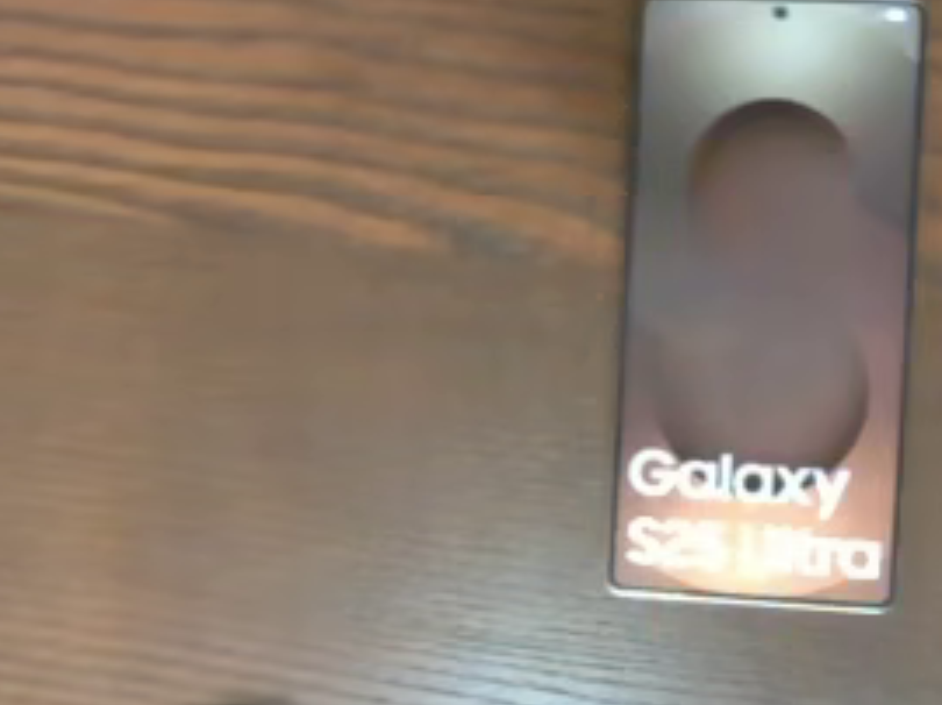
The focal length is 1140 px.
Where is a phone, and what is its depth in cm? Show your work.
Pixel: (783, 75)
Edges: (627, 286), (909, 301)
Apparent span = √((909 - 627)² + (301 - 286)²) = 282 px
True span ≈ 7.6 cm
Distance = focal length · true span / apparent span = 1140 · 7.6 / 282 = 30.7 cm
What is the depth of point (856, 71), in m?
0.303
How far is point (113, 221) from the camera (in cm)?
32.7
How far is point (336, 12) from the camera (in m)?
0.323
